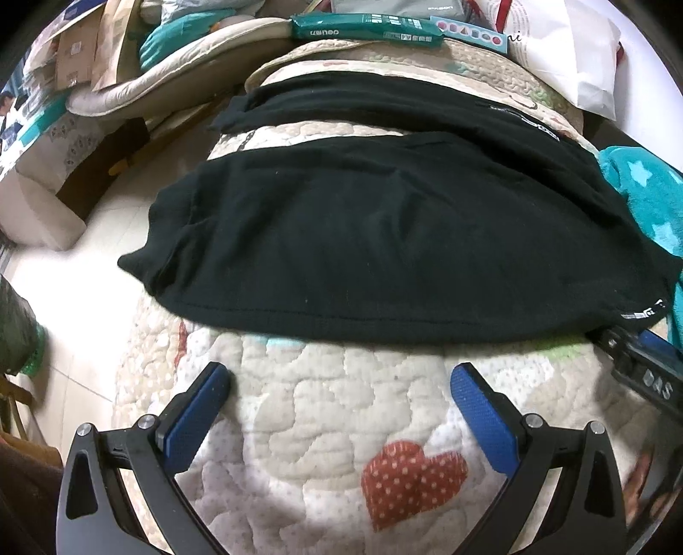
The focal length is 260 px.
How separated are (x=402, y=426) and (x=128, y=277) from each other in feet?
2.406

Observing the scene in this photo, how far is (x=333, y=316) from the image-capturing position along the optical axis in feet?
0.376

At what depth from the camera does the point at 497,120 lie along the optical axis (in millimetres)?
240

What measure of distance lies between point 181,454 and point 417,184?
0.188 m

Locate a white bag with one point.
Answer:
[567,46]

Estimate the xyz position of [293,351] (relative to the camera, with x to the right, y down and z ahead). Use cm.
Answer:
(-2.1, 2.8, 11.2)

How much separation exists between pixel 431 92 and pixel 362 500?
0.399 meters

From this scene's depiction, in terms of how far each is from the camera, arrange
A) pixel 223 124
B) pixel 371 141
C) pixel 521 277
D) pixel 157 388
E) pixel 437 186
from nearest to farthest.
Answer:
pixel 157 388 → pixel 521 277 → pixel 437 186 → pixel 371 141 → pixel 223 124

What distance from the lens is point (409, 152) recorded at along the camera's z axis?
0.586ft

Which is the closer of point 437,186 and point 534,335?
point 534,335

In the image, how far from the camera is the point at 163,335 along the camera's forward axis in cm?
12.1

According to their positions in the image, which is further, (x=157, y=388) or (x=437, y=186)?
(x=437, y=186)

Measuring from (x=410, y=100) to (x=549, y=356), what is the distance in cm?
29.1

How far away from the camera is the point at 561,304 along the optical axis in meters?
0.118

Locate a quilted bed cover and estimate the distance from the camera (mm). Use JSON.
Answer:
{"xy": [341, 405], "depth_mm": 100}

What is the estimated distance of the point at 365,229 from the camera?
0.139m

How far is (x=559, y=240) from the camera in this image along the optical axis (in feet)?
0.484

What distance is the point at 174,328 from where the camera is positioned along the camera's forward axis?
121 millimetres

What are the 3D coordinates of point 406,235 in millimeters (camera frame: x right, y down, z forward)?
(36, -29, 138)
